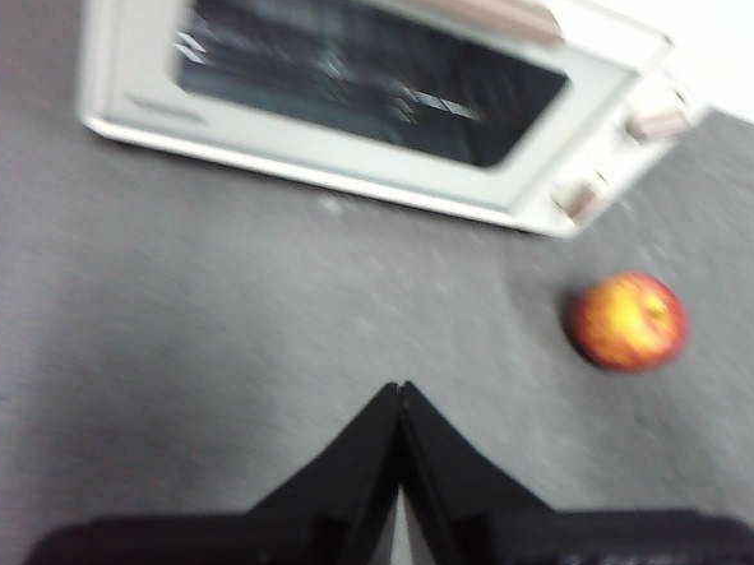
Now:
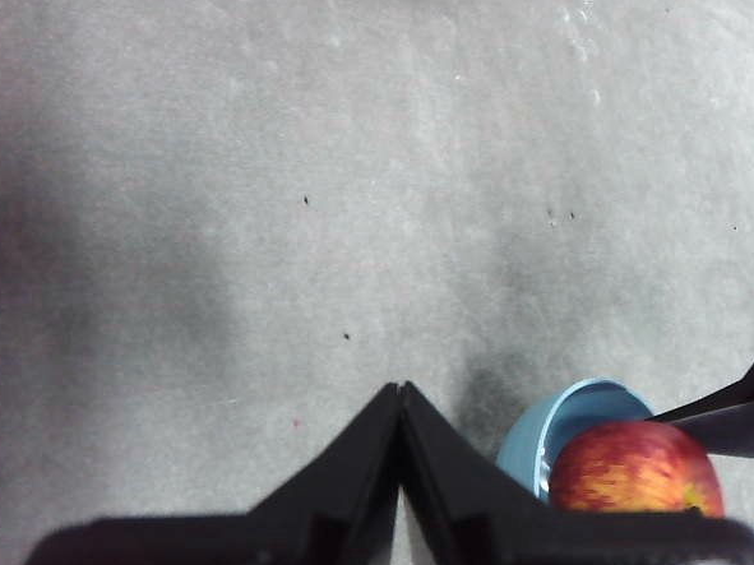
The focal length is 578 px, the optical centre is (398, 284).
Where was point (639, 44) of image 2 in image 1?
[720, 270]
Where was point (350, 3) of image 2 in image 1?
[455, 258]
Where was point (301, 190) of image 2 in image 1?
hidden
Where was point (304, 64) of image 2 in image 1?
[419, 306]
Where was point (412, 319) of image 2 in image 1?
hidden
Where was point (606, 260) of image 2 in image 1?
[711, 476]
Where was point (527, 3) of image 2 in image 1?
[605, 245]
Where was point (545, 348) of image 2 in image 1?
hidden
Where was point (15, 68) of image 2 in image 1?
[220, 321]
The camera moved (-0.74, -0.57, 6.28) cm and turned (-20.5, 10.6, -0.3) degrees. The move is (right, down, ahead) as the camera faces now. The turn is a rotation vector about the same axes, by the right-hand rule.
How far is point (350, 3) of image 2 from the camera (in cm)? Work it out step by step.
In image 1: (455, 258)
Lens distortion: small
With the camera's turn undone = (455, 258) rotated by (20.5, -10.6, 0.3) degrees = (348, 37)
Parallax in y = 37 - 3 = 34 px
Pixels from centre = 37 - 284 = -247 px
Depth = (focal length · move down - pixels from centre · move ahead) / parallax = (578 · (-0.57) - (-247) · 6.28) / 34 = (-329.46 - (-1551.16)) / 34 = 1221.7 / 34 = 35.9 cm
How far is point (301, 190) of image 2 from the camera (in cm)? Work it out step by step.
In image 1: hidden, so can't triangulate
Depth by eye ≈ 29.7 cm
